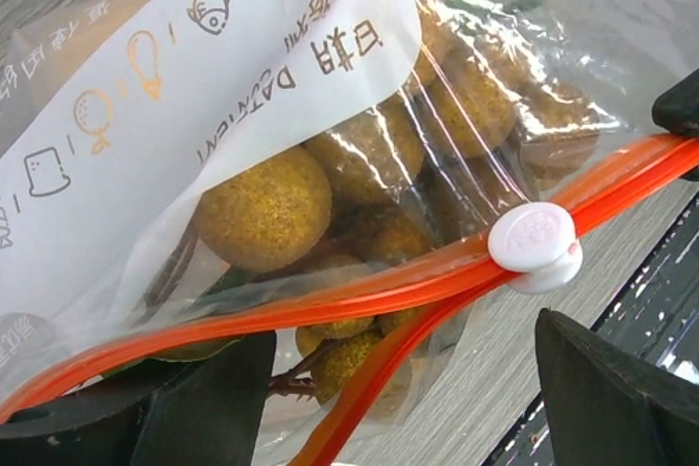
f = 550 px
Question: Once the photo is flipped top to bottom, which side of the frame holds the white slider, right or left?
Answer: right

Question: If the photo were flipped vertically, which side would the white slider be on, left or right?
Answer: right

